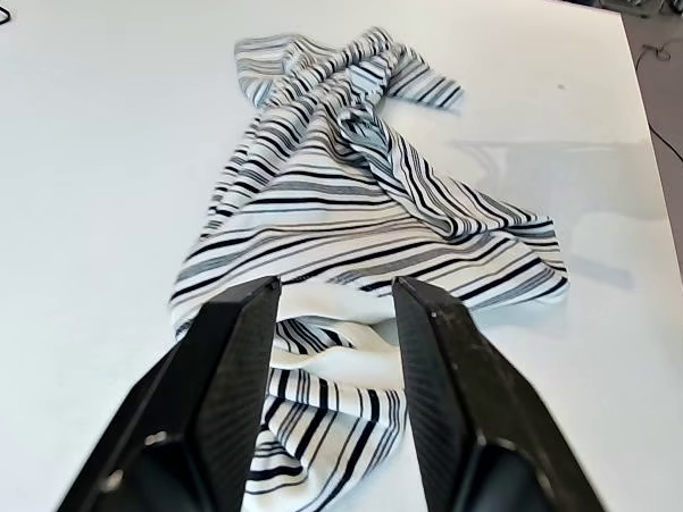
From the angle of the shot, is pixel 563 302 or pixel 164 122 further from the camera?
pixel 164 122

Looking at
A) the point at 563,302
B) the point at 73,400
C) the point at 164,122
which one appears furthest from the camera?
the point at 164,122

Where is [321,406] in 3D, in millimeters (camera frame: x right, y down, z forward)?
(-8, 59, 131)

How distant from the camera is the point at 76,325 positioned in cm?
17.0

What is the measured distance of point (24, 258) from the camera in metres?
0.194

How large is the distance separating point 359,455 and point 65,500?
0.102 meters

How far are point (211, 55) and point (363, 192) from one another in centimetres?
24.8

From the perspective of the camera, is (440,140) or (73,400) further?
(440,140)

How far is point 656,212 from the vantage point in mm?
244

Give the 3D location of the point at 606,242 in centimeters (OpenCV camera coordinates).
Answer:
(17.2, -0.9, 22.0)

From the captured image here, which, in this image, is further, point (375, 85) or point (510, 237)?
point (375, 85)

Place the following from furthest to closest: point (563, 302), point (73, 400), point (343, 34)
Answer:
1. point (343, 34)
2. point (563, 302)
3. point (73, 400)

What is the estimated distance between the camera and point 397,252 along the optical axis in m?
0.183

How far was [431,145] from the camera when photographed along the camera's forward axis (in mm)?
277

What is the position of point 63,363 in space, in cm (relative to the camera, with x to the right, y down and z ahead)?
(-12.7, 5.0, 15.8)

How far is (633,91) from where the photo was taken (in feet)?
1.190

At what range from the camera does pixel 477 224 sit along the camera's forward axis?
0.211 m

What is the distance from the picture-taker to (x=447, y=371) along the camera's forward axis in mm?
59

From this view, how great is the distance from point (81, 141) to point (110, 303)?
6.02 inches

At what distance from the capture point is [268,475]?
0.403 ft

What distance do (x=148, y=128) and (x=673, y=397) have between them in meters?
0.369

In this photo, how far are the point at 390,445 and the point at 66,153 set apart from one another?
284mm

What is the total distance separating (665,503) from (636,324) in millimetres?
88
